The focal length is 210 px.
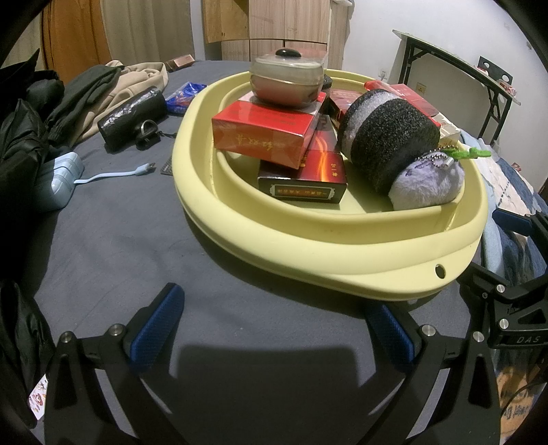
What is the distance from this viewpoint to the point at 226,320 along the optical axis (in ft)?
0.31

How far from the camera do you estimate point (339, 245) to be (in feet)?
0.24

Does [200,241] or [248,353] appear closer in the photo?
[248,353]

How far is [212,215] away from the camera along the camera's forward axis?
81 millimetres

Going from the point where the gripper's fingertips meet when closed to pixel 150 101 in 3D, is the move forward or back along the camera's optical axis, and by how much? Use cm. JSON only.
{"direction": "forward", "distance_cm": 4.2}

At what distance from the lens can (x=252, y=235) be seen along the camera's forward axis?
76mm

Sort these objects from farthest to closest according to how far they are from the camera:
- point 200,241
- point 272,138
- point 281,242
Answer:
point 200,241 → point 272,138 → point 281,242

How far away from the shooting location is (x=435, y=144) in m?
0.10

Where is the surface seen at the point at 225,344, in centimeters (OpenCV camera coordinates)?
(-2.3, 5.8, 8.7)

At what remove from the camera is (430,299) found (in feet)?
0.31

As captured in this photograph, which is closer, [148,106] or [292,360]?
[292,360]

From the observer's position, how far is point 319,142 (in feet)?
0.42

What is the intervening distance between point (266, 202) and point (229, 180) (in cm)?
2.6

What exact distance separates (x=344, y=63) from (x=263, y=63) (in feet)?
6.85

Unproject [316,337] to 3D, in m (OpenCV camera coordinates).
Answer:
(0.022, 0.055, 0.091)

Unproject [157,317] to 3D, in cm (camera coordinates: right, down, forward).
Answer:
(-5.0, 4.0, 7.4)

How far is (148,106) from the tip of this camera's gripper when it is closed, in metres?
0.22

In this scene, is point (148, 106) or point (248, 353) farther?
point (148, 106)

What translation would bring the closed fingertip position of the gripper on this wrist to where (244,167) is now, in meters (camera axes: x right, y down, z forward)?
(-0.018, -0.072, 0.001)

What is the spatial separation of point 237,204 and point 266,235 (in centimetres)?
3.6

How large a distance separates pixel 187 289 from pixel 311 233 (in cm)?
7.0

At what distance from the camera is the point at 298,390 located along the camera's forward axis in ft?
0.25

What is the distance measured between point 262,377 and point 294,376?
15mm

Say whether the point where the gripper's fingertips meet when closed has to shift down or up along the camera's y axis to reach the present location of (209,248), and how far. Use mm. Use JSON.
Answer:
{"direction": "up", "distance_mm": 21}

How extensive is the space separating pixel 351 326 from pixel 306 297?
0.03 metres

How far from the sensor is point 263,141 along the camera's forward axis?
9.7cm

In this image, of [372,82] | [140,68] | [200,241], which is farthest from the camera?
[140,68]
